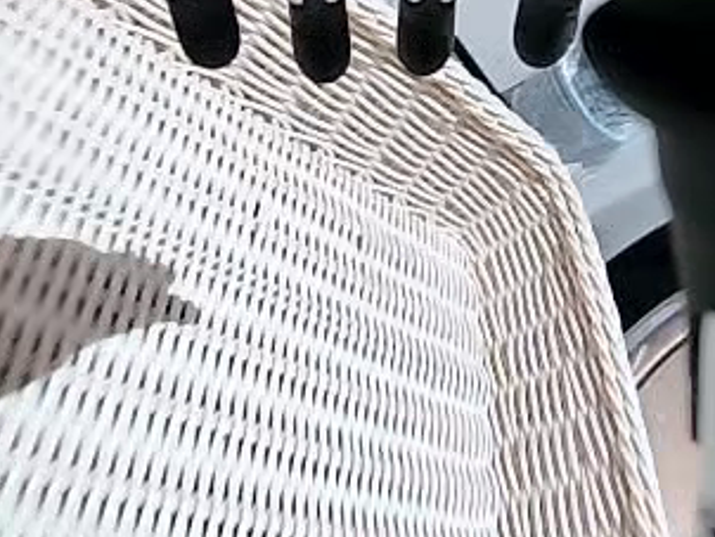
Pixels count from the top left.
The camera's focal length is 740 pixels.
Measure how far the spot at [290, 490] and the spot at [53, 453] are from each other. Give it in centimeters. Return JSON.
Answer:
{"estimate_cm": 8.1}
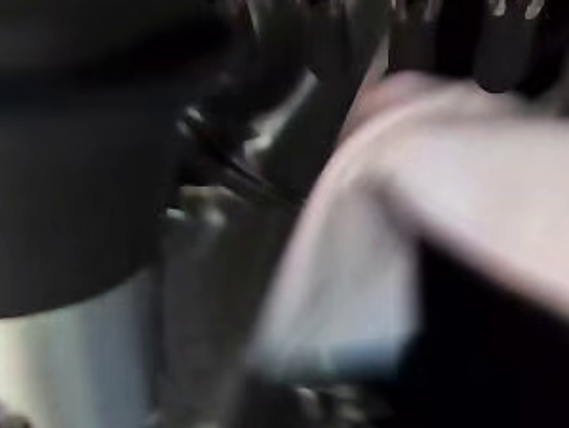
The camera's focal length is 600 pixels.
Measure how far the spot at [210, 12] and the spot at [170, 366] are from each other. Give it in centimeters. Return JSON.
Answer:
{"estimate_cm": 14.4}
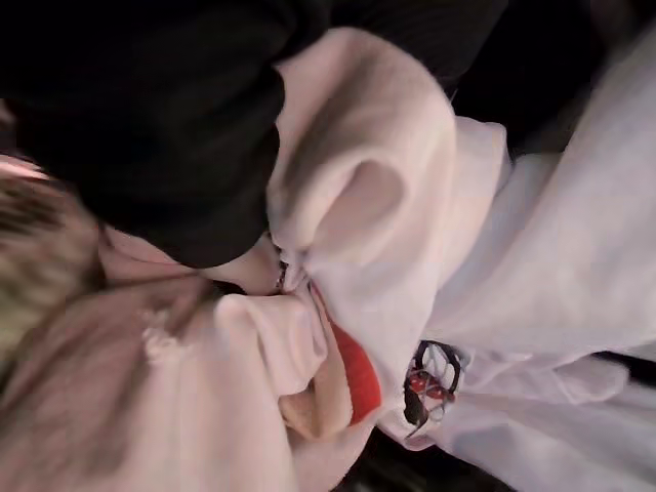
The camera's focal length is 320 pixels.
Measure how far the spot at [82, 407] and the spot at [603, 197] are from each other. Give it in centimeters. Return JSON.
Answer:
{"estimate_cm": 15.1}
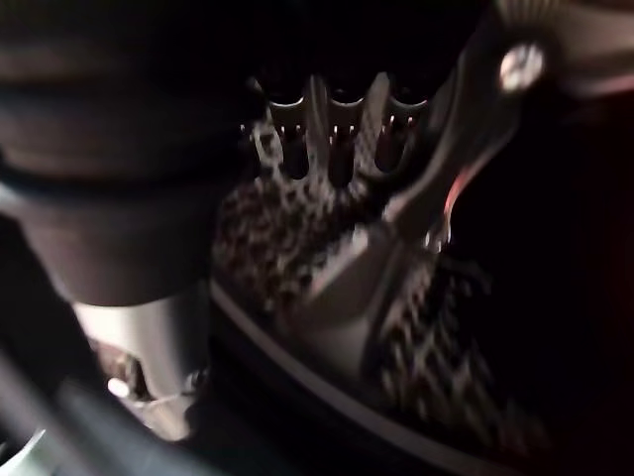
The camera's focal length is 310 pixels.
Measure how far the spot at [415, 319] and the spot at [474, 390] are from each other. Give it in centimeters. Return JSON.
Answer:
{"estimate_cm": 3.6}
